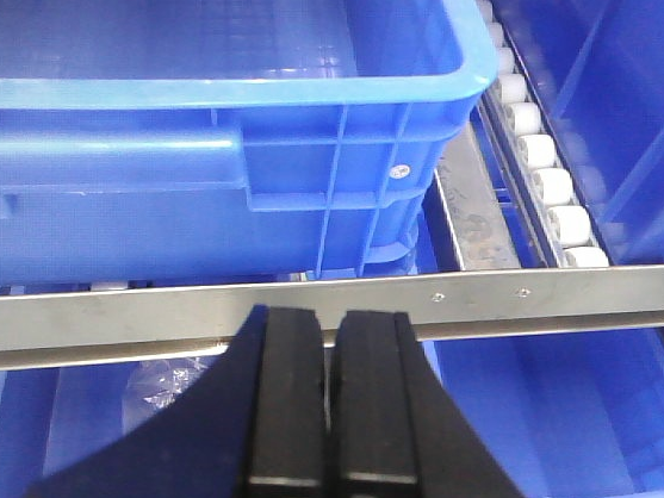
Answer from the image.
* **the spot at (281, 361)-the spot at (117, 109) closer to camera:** spot at (281, 361)
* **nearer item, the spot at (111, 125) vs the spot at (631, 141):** spot at (111, 125)
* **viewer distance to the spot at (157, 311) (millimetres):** 358
